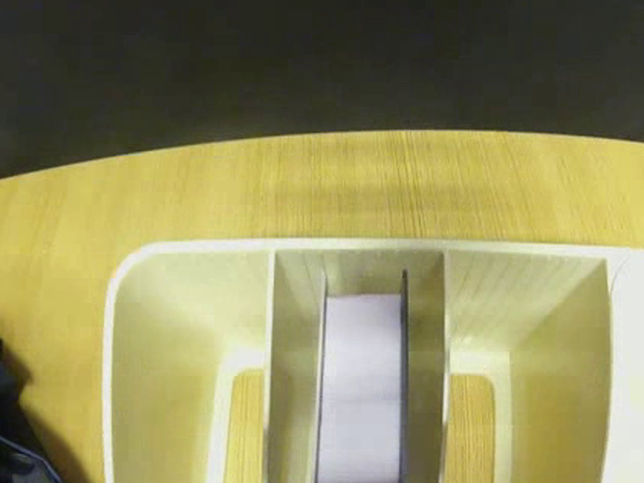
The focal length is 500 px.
1. Can you see whether pixel 45,277 or pixel 57,460 is farther from the camera?
I think pixel 45,277.
2. hey which is further back, pixel 499,110 or pixel 124,149
That's pixel 124,149.
3. Say the depth of pixel 16,176. (in mm)
Somewhere near 507 millimetres.
4. Estimate the distance from the camera to pixel 72,422. (in mm)
Its depth is about 370 millimetres.
5. What's the depth of pixel 263,135 in this frame (mm)?
That's 469 millimetres.
6. Tell me how far it is between pixel 57,460 and pixel 499,110. (in mm)
Looks like 512 millimetres.
